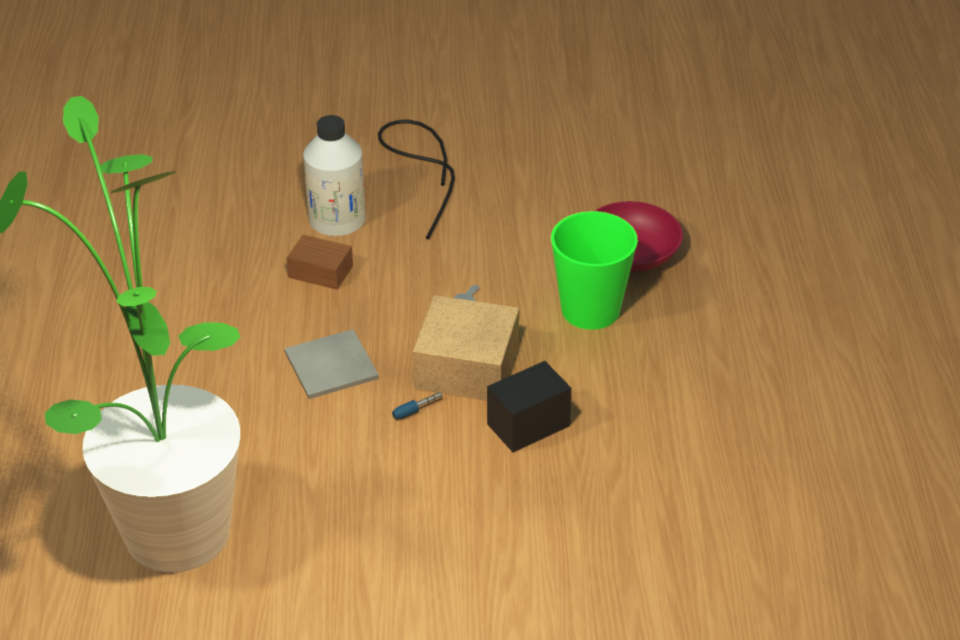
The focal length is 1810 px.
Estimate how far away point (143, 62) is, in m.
2.259
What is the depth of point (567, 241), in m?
1.881
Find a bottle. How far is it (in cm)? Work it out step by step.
Position in the image: (334, 179)
Edges: (329, 115), (339, 235)
Size in pixels = √((339 - 329)² + (235 - 115)²) = 120 px
Actual size ≈ 13.8 cm
Distance = focal length × actual size / size in pixels = 1810 × 13.8 / 120 = 208.2 cm
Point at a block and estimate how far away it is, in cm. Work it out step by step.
Position in the image: (528, 406)
Edges: (488, 424), (570, 387)
Size in pixels = √((570 - 488)² + (424 - 387)²) = 90 px
Actual size ≈ 9.0 cm
Distance = focal length × actual size / size in pixels = 1810 × 9.0 / 90 = 181.0 cm
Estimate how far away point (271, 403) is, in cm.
180.6
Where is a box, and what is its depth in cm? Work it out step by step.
Position in the image: (465, 346)
Edges: (416, 341), (515, 355)
Size in pixels = √((515 - 416)² + (355 - 341)²) = 100 px
Actual size ≈ 10.1 cm
Distance = focal length × actual size / size in pixels = 1810 × 10.1 / 100 = 182.8 cm
